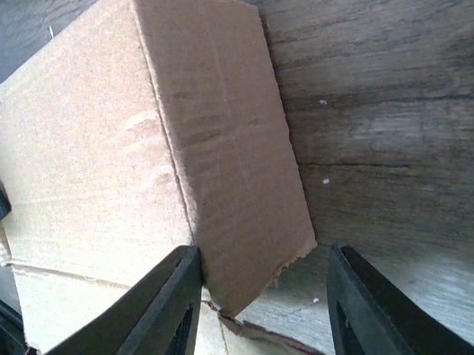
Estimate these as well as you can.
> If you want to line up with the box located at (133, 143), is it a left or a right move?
The box located at (133, 143)? left.
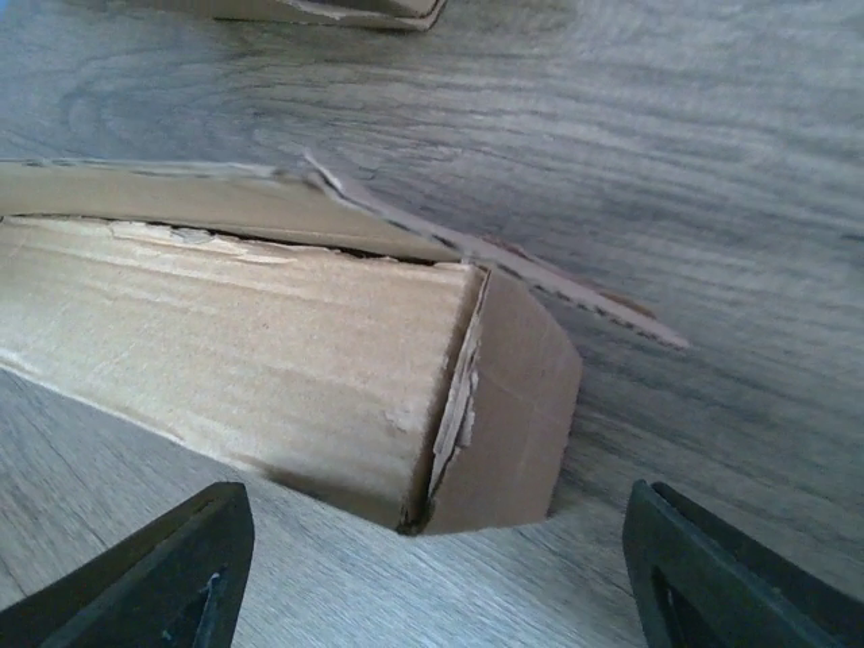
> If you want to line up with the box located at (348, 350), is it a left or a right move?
The box located at (348, 350)? left.
